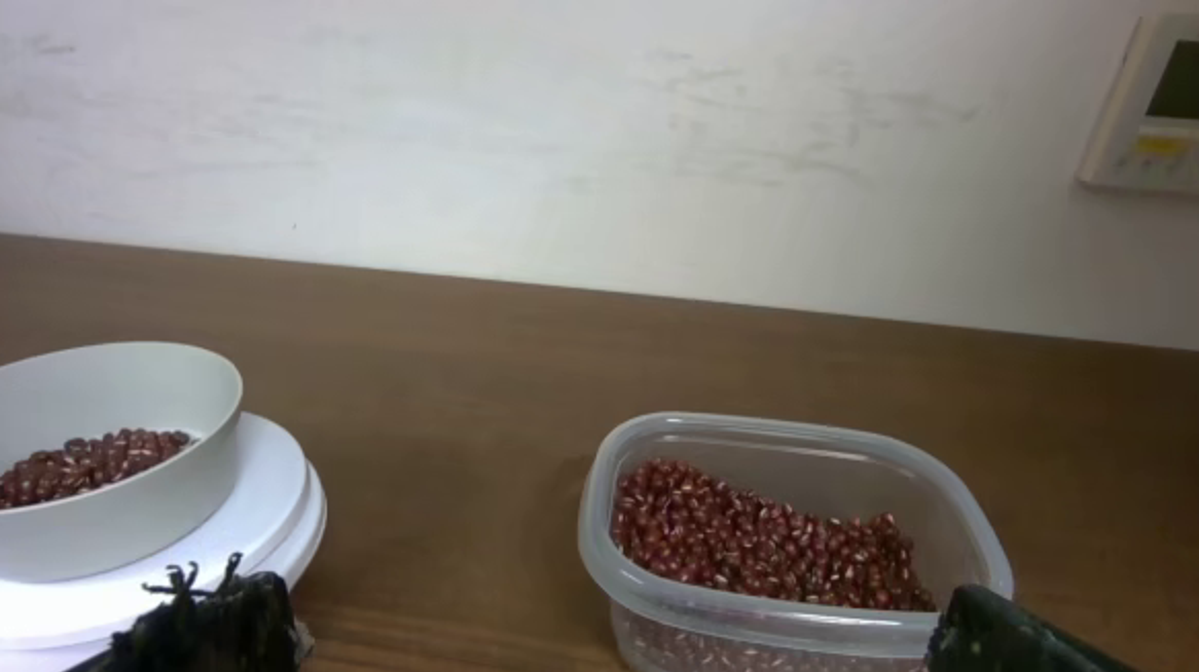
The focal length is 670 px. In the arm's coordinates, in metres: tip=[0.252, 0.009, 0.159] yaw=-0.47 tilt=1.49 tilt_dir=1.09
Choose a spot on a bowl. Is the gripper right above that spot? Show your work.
Bowl: at (87, 391)
Where the gripper would land: below the picture
Offset right in the picture ≈ -0.245 m
Offset up in the picture ≈ 0.196 m
Picture right, in the arm's axes = (cos(yaw), sin(yaw)) = (cos(-0.47), sin(-0.47)) = (0.892, -0.453)
Picture up, in the arm's axes = (-sin(yaw), cos(yaw)) = (0.453, 0.892)
Move = offset right × picture right + offset up × picture up = -0.245 × (0.892, -0.453) + 0.196 × (0.453, 0.892) = (-0.130, 0.286) m
Target = tip + move = (0.252, 0.009) + (-0.130, 0.286) = (0.122, 0.295) m
Length of the move = √((-0.130)² + 0.286²) = 0.314 m
Lined up (within 0.02 m)? 0.314 ≥ 0.02, so no
